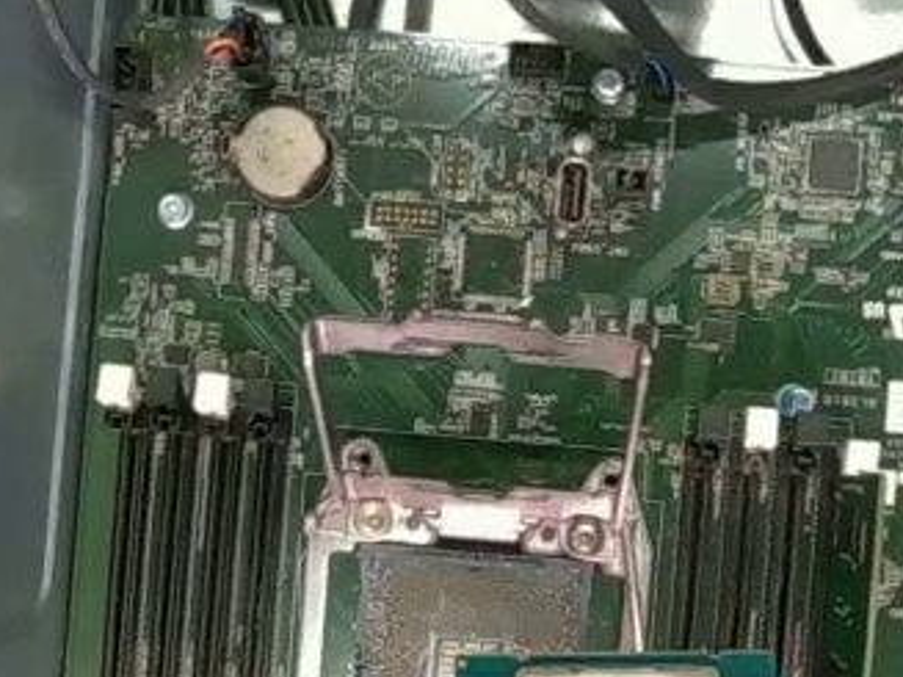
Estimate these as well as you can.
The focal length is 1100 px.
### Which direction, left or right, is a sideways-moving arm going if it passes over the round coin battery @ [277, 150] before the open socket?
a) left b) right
b) right

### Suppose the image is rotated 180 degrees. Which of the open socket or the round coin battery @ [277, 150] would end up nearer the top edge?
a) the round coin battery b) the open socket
b) the open socket

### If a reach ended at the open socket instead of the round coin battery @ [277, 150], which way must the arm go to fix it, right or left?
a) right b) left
b) left

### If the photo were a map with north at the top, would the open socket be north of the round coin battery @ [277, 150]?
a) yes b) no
b) no

